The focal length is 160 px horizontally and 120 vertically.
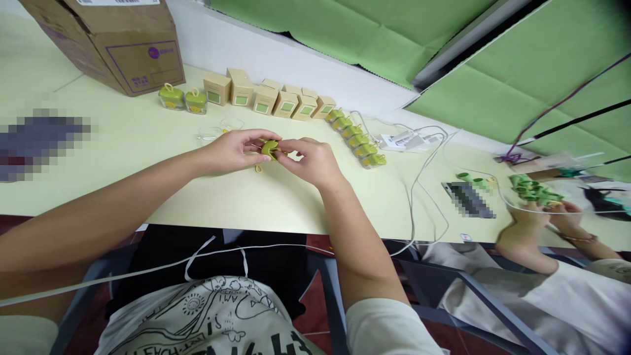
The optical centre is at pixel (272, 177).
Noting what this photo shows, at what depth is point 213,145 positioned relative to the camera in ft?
0.789

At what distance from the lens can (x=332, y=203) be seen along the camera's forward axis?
0.863 feet

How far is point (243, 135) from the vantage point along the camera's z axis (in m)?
0.244

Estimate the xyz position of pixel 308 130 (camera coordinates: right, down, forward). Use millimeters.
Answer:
(109, -187, 466)

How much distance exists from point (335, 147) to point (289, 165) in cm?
26.9

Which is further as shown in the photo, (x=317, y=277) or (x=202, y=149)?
(x=317, y=277)

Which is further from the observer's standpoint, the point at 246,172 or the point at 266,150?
the point at 246,172

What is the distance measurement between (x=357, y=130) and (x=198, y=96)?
1.446 feet

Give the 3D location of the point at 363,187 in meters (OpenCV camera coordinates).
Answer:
(0.244, 0.032, 0.415)

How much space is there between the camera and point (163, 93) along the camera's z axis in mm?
333

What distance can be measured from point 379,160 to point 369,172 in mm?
46

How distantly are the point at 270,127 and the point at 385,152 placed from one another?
40.7 centimetres

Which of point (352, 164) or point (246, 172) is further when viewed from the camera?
point (352, 164)

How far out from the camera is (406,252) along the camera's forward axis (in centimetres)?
70.7

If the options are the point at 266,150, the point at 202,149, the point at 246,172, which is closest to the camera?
the point at 202,149

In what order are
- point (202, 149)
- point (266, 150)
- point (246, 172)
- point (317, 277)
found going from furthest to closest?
point (317, 277)
point (246, 172)
point (266, 150)
point (202, 149)

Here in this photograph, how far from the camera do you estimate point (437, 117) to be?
1.987 feet

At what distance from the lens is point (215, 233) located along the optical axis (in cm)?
46.5

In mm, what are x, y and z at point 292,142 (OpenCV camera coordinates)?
(34, -76, 251)

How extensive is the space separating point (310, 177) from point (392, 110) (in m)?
0.620

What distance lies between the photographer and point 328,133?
488mm

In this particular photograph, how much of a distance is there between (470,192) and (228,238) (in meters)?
0.898

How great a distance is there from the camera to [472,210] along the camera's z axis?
0.566 metres
